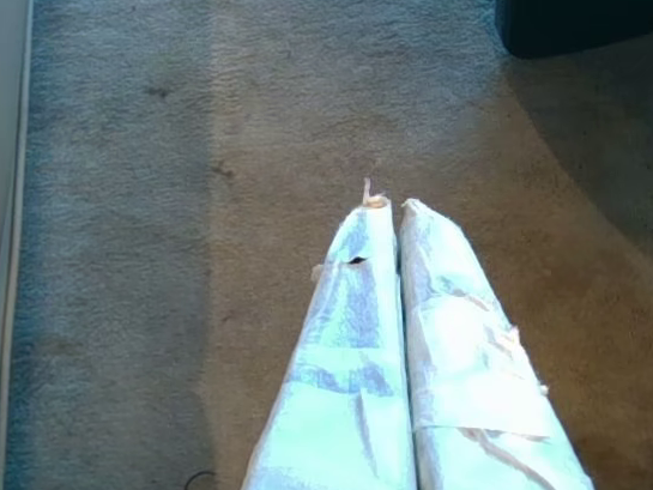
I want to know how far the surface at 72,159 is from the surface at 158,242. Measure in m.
0.125 meters.
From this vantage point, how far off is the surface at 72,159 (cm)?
75.3 centimeters.
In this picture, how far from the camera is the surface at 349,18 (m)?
0.805 meters.
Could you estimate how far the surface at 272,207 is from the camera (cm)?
73.4 centimeters.
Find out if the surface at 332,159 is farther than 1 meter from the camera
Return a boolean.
False
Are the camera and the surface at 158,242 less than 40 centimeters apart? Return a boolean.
False
